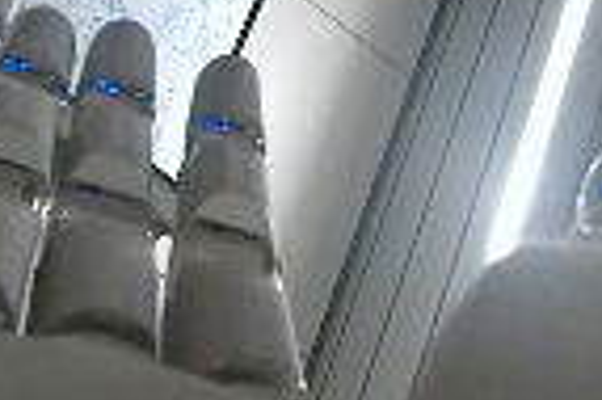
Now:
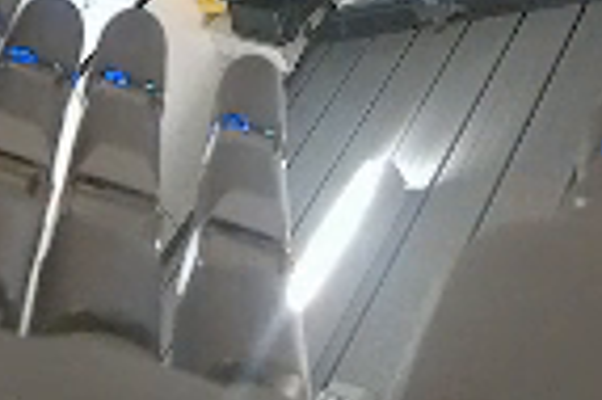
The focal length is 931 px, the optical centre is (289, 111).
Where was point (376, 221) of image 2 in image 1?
out of view
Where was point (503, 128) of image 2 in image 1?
out of view
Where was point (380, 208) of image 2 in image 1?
out of view
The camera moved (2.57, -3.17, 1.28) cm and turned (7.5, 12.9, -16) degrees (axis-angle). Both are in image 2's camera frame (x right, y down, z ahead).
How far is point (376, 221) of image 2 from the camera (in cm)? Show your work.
In image 1: out of view, so can't triangulate
Depth by eye ≈ 225.2 cm
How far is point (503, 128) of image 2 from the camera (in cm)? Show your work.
In image 1: out of view, so can't triangulate
Depth by eye ≈ 221.4 cm
